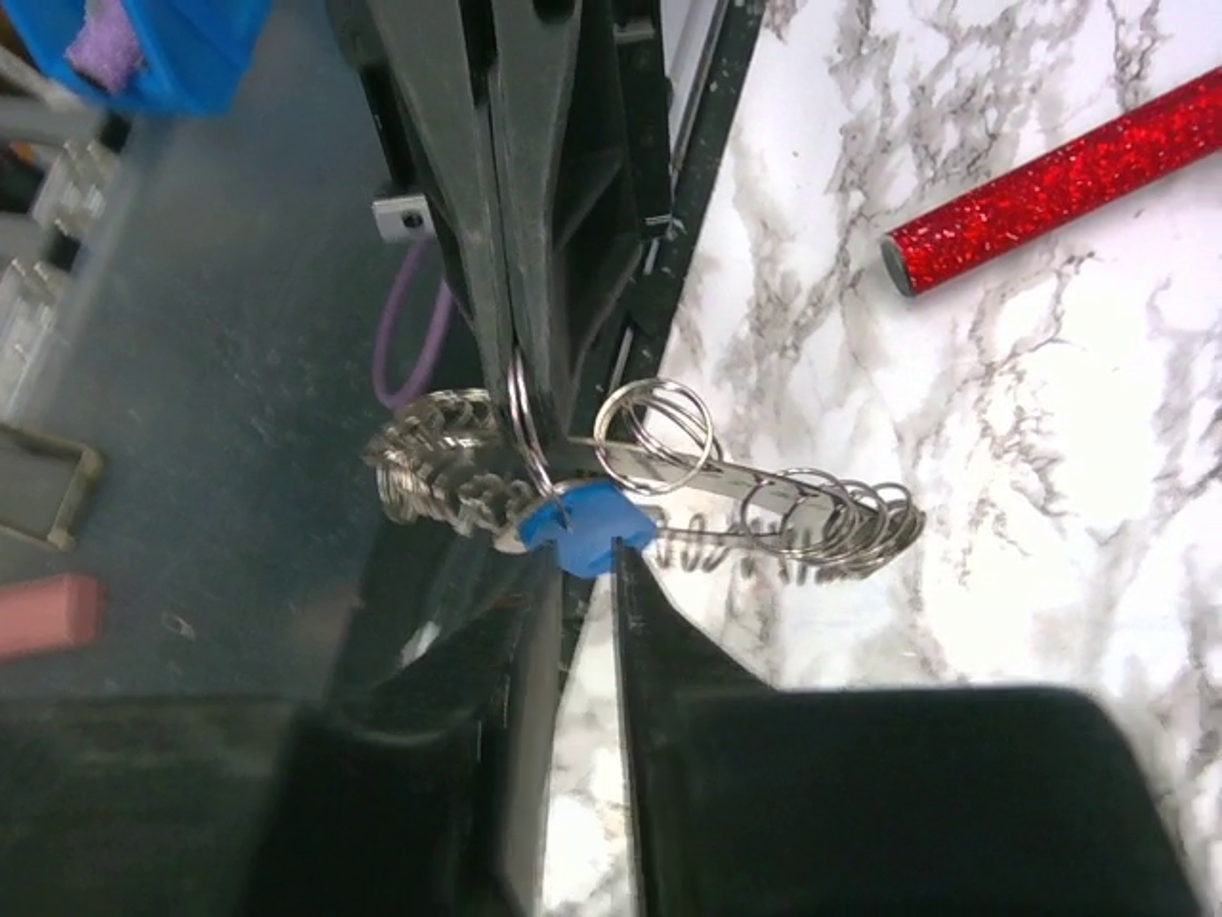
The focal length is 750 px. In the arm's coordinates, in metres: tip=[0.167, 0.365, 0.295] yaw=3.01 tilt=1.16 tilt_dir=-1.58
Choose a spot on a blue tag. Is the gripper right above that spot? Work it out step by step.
Blue tag: at (604, 516)
Going straight down, the gripper lands at: (586, 562)
Offset right in the image ≈ 0.005 m
Offset up in the image ≈ 0.009 m
Image right, in the arm's axes = (cos(yaw), sin(yaw)) = (cos(3.01), sin(3.01)) = (-0.991, 0.131)
Image up, in the arm's axes = (-sin(yaw), cos(yaw)) = (-0.131, -0.991)
Move = offset right × image right + offset up × image up = 0.005 × (-0.991, 0.131) + 0.009 × (-0.131, -0.991) = (-0.006, -0.008) m
New position = tip + move = (0.167, 0.365) + (-0.006, -0.008) = (0.161, 0.357) m
Distance to move = √((-0.006)² + (-0.008)²) = 0.010 m
Lined up (within 0.02 m)? 0.010 < 0.02, so yes
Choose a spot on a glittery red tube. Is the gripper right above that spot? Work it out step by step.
Glittery red tube: at (1165, 134)
Going straight down, the gripper lands at: (586, 562)
Offset right in the image ≈ 0.230 m
Offset up in the image ≈ 0.237 m
Image right, in the arm's axes = (cos(yaw), sin(yaw)) = (cos(3.01), sin(3.01)) = (-0.991, 0.131)
Image up, in the arm's axes = (-sin(yaw), cos(yaw)) = (-0.131, -0.991)
Move = offset right × image right + offset up × image up = 0.230 × (-0.991, 0.131) + 0.237 × (-0.131, -0.991) = (-0.259, -0.205) m
New position = tip + move = (0.167, 0.365) + (-0.259, -0.205) = (-0.092, 0.160) m
Distance to move = √((-0.259)² + (-0.205)²) = 0.330 m
Lined up (within 0.02 m)? 0.330 ≥ 0.02, so no
